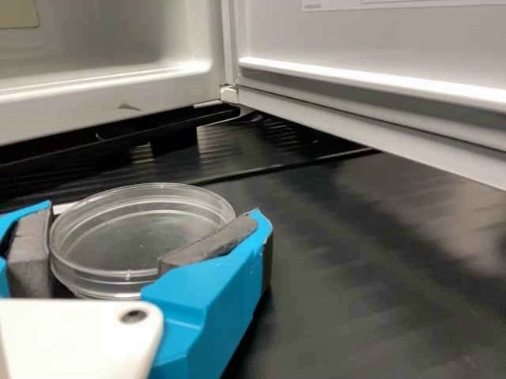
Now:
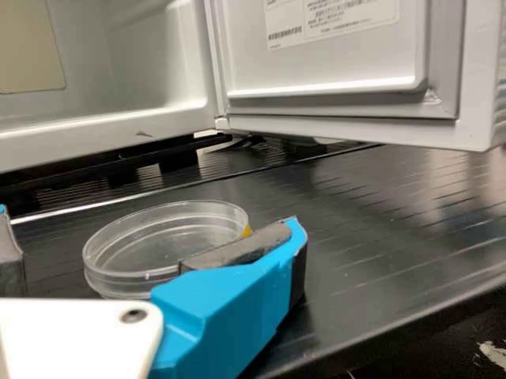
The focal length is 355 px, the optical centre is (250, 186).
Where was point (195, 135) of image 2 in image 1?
[196, 106]
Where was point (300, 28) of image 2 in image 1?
out of view
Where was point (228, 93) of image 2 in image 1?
[240, 59]
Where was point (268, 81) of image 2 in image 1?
[297, 54]
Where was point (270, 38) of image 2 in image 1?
out of view
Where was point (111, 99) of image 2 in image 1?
[96, 43]
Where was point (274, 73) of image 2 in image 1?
[307, 44]
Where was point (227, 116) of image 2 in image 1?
[236, 87]
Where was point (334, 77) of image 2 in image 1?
[401, 70]
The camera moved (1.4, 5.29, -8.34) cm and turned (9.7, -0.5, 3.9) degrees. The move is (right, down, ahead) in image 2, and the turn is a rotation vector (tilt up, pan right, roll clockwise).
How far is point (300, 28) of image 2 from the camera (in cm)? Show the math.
Match in image 1: out of view, so can't triangulate
Depth by eye ≈ 31.3 cm
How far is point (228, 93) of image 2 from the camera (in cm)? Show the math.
Match in image 1: (240, 59)
Lens distortion: small
Corrected for the turn = (240, 59) rotated by (-9.7, 0.5, -3.9) degrees = (237, 124)
Disparity in y = 124 - 93 = 31 px
Pixels from centre = 124 - 186 = -62 px
Depth = (focal length × move down - pixels from centre × move ahead) / disparity = (355 × 5.29 - (-62) × (-8.34)) / 31 = (1877.95 - 517.08) / 31 = 1360.87 / 31 = 43.9 cm
